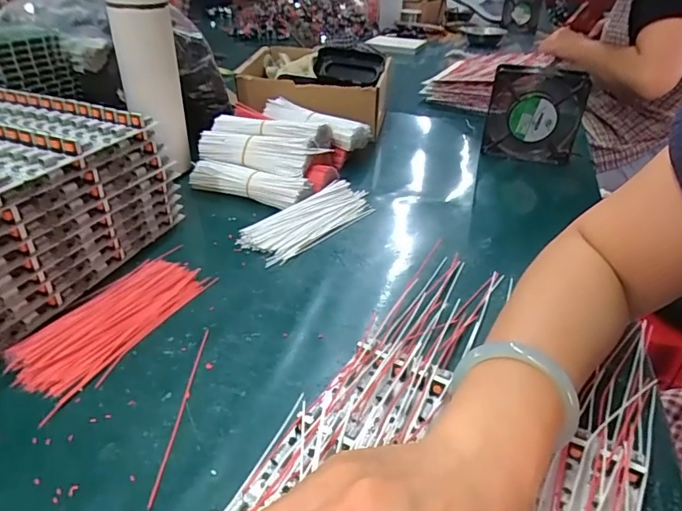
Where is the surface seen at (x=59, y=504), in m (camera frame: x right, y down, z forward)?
(-0.153, 0.136, 0.260)

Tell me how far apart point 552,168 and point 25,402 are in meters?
0.666

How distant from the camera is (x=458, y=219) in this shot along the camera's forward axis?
548 mm

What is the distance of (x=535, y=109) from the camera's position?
0.634m

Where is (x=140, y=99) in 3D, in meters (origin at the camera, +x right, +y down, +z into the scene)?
(-0.262, -0.203, 0.623)

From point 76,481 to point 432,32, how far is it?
1.511 m

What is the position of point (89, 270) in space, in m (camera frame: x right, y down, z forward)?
(-0.223, 0.013, 0.424)

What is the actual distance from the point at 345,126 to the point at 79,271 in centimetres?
37.0

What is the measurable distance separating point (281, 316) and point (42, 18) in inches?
20.95

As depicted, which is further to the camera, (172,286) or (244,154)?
(244,154)

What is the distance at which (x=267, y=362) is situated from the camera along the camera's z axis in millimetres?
356

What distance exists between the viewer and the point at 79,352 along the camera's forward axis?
1.147ft

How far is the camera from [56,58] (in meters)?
0.574

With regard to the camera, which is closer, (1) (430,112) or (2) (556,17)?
(1) (430,112)

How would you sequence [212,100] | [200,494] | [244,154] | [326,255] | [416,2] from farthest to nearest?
[416,2] → [212,100] → [244,154] → [326,255] → [200,494]

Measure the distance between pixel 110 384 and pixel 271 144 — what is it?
33.8 cm

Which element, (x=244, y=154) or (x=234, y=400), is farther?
(x=244, y=154)

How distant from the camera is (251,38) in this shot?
145.1cm

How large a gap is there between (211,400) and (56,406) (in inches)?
3.92

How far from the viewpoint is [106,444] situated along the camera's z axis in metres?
0.294

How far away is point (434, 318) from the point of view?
1.276 feet

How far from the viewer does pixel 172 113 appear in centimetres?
64.4

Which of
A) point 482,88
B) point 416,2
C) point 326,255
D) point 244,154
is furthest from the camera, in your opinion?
point 416,2
